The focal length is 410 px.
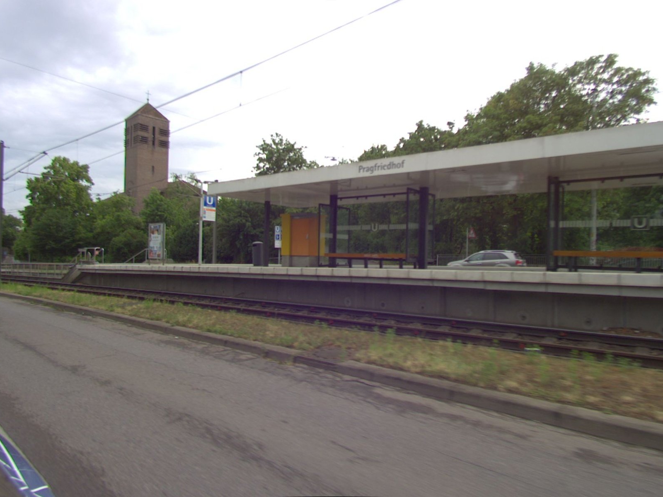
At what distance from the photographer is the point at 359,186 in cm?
1250

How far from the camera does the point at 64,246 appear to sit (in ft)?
212

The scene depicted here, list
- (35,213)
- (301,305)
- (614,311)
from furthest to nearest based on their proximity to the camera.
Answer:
(35,213) > (301,305) > (614,311)

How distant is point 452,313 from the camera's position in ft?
32.3

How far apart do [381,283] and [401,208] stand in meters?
35.1

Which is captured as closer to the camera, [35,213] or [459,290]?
[459,290]

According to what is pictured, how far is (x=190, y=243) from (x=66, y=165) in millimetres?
44701

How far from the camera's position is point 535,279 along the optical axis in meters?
8.03

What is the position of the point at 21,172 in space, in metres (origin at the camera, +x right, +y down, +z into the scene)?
(-16.64, -3.94, 22.28)

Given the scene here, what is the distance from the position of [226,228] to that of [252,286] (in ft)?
101

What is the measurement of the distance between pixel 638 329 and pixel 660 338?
0.43 meters

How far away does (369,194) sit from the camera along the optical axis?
46.3 feet

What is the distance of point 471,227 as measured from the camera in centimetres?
3306

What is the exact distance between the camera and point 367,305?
11470 mm

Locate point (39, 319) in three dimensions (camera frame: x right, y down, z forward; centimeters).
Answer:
(-745, 176, 1062)

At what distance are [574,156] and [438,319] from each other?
4.43 m

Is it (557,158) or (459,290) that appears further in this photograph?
(459,290)

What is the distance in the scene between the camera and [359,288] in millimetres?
11583

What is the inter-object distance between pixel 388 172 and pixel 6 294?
1703cm

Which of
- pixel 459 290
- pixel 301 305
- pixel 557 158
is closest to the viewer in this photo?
pixel 557 158

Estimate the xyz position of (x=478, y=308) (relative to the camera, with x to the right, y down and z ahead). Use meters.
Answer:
(3.36, 1.33, 9.43)

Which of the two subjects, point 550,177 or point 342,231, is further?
point 342,231

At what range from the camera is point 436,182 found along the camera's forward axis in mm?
11499
